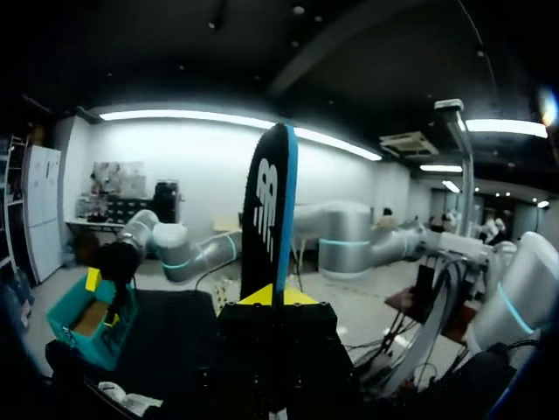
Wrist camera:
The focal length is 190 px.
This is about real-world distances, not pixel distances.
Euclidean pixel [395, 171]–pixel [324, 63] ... 327cm.
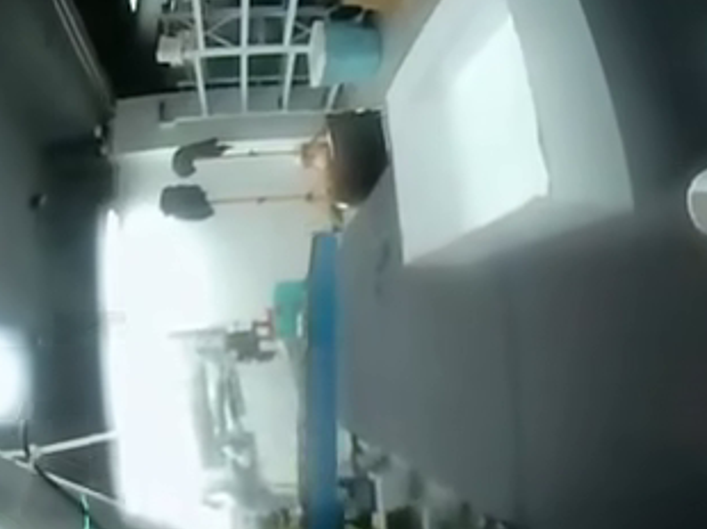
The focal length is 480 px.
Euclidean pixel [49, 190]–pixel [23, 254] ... 78cm.
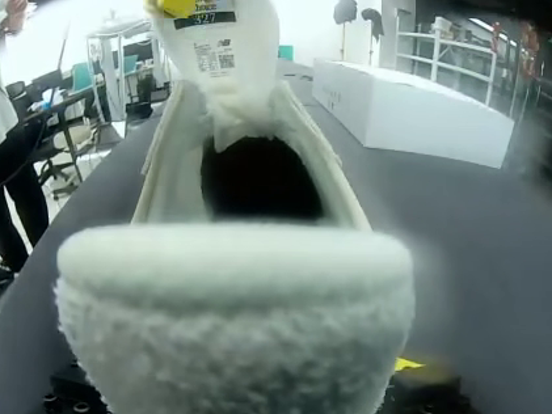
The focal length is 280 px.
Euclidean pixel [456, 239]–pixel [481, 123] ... 27cm.
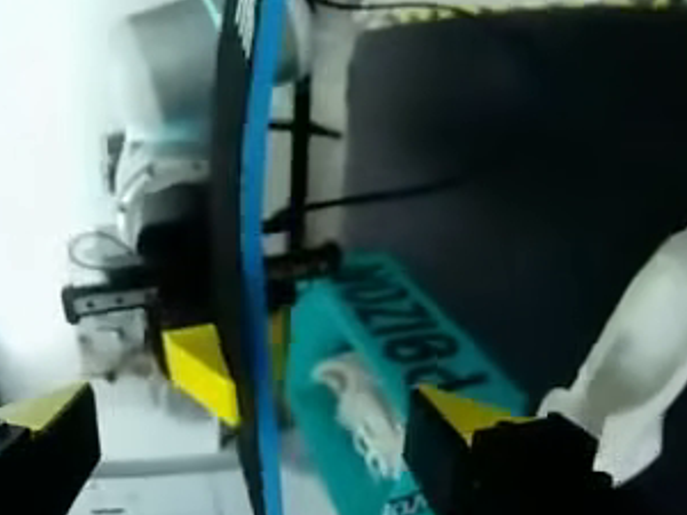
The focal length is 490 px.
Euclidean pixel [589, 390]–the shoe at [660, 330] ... 7cm.
